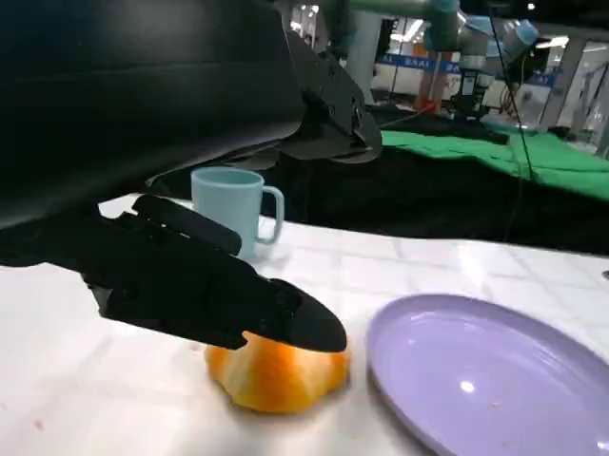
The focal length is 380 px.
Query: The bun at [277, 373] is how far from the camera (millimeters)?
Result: 238 millimeters
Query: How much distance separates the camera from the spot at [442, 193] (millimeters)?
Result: 842 millimeters
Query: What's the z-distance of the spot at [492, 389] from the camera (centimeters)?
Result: 29.0 centimeters
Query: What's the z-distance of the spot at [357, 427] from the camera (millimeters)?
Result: 247 millimeters
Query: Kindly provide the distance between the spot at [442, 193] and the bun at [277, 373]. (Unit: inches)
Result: 27.8 inches
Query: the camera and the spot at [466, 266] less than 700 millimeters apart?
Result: yep
